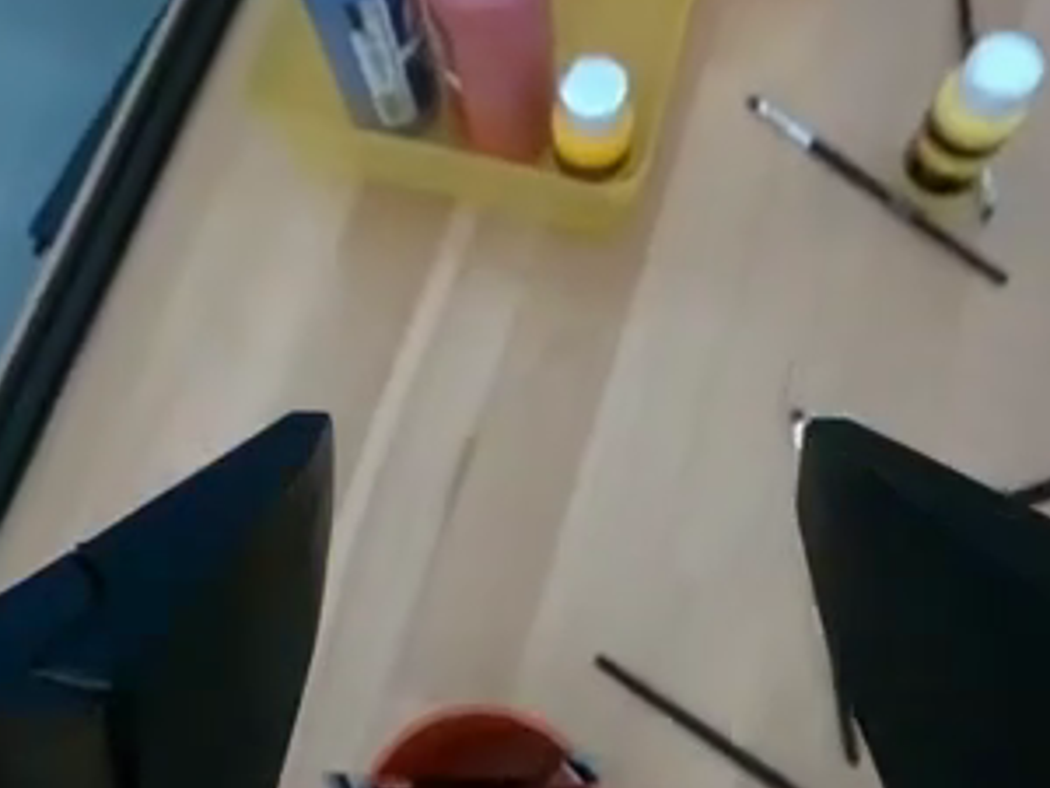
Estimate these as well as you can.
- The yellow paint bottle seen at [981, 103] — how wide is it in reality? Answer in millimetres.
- roughly 34 mm
